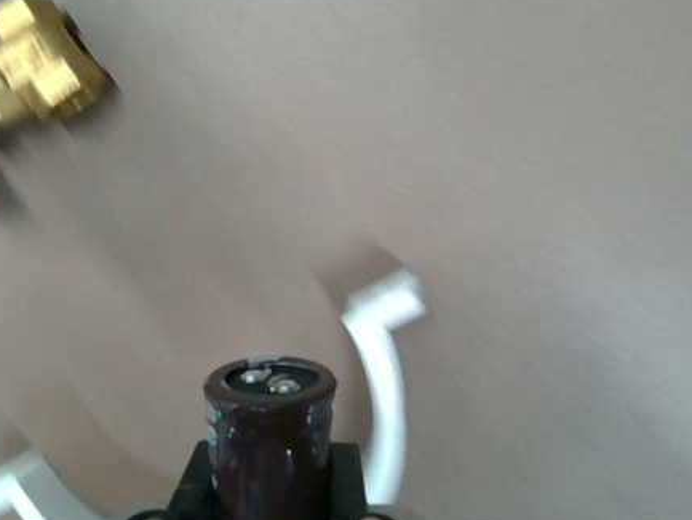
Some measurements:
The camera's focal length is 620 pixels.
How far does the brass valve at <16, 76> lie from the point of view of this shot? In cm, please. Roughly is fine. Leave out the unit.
20
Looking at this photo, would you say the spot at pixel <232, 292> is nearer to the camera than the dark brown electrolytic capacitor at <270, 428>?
Nope
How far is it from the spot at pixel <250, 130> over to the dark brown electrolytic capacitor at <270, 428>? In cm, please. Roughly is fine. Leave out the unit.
13
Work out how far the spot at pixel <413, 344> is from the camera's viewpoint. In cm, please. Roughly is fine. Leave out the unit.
24
